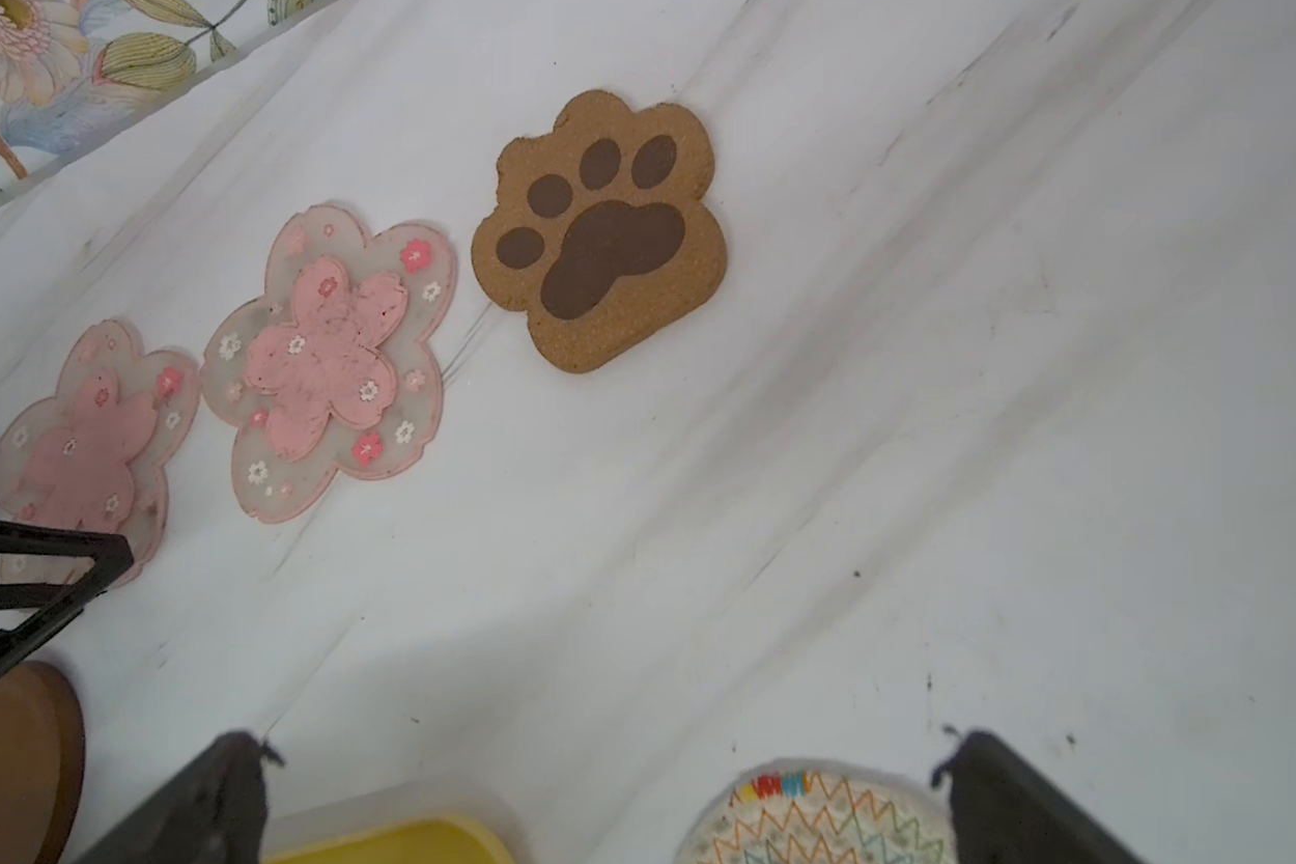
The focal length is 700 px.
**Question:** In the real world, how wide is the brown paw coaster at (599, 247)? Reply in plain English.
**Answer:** Something like 11.3 centimeters.

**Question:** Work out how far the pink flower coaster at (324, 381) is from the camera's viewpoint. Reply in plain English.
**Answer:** I'd estimate 34.1 centimeters.

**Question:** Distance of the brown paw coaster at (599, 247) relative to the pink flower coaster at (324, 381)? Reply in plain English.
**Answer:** Approximately 15.0 centimeters.

